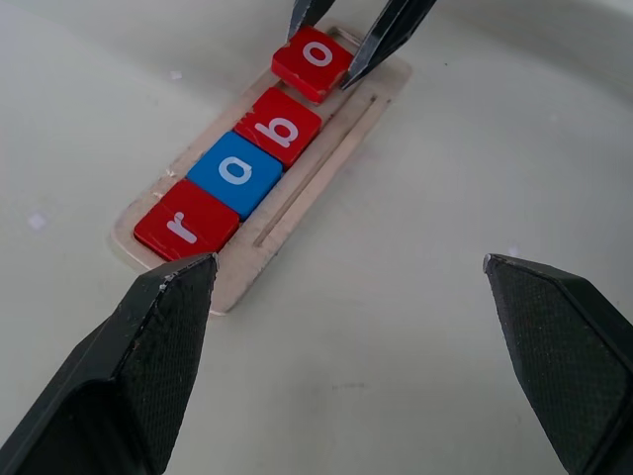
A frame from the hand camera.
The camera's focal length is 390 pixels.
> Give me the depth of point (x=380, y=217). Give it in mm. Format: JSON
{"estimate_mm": 183}
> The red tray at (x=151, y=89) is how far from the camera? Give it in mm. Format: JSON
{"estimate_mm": null}
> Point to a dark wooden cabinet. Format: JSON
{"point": null}
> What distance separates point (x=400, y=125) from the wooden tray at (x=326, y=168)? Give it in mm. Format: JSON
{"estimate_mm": 49}
